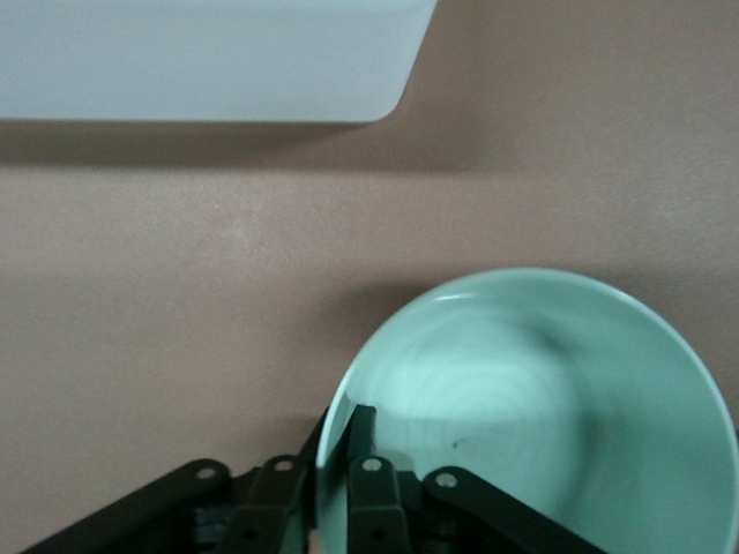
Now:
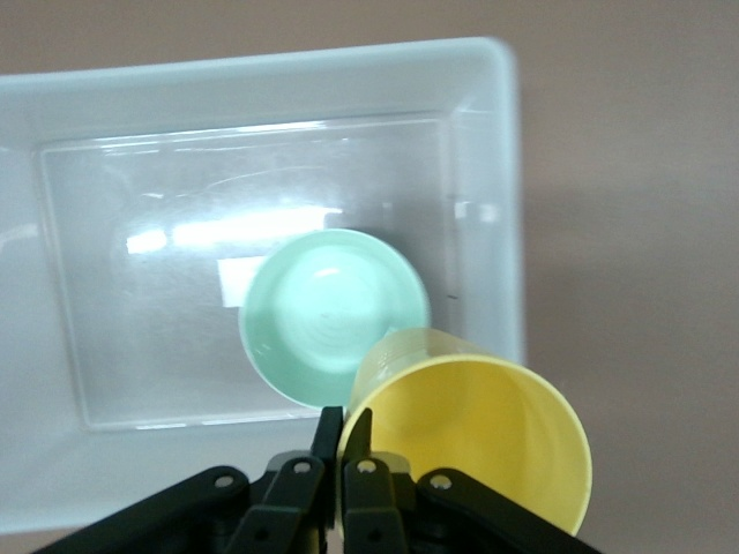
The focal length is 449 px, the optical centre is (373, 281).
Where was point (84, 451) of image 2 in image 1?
out of view
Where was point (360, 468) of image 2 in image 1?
on the gripper
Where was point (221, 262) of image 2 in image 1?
out of view
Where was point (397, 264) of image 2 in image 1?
out of view
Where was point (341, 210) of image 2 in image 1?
out of view
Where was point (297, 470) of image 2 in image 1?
on the gripper
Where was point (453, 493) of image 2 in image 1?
on the gripper
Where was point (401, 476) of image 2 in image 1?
on the gripper
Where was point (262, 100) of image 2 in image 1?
out of view
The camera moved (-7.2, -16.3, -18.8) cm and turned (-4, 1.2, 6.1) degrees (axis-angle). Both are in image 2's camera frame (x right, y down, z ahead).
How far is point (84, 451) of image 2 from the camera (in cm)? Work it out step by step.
Same point in image 1: out of view, so can't triangulate
Estimated depth ≈ 32.3 cm
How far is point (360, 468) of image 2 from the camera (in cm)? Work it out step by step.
Same point in image 1: it moves with the camera, so can't triangulate
Estimated depth ≈ 11.7 cm
